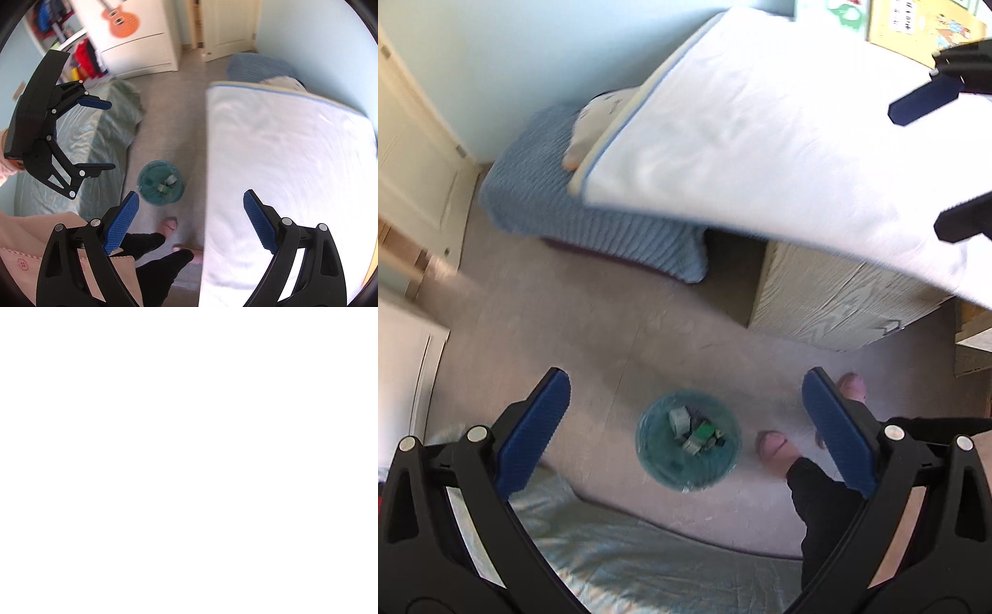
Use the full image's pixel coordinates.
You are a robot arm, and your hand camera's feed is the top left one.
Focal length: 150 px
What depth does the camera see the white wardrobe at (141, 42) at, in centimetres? The depth is 99.9 centimetres.
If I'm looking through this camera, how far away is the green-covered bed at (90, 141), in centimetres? It's about 61.0 centimetres away.
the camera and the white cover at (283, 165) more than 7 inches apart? yes
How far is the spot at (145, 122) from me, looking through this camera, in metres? That's 1.097 metres.
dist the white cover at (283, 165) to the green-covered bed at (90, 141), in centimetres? Straight line: 78.9 centimetres.
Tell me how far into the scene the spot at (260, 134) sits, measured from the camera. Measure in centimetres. 23.4 centimetres.
